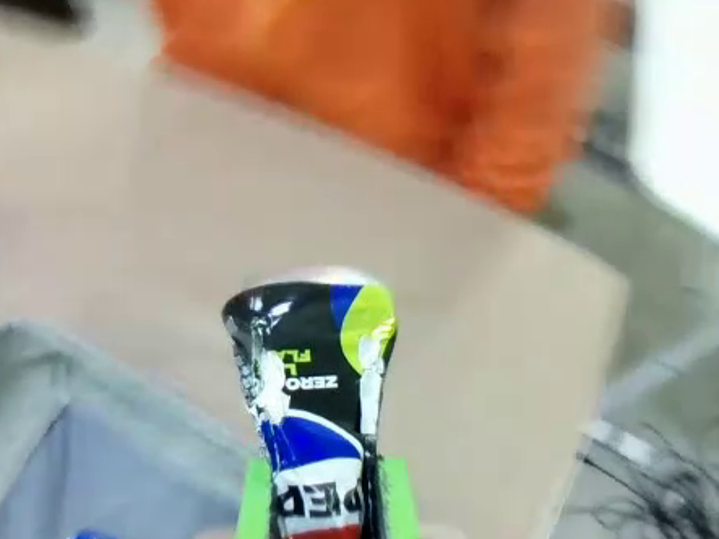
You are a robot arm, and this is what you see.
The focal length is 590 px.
**Could you work out the distance between point <34, 419> and point <176, 91> (inches)? Answer in JSON.**
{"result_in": 14.0}

**Need depth of the crushed dark metal can near <314, 461> from the camera. Report lengths in inches. Answer in JSON.**
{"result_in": 5.2}

**How far back from the lens is point <176, 91> (inches)? Answer in JSON.**
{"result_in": 22.4}

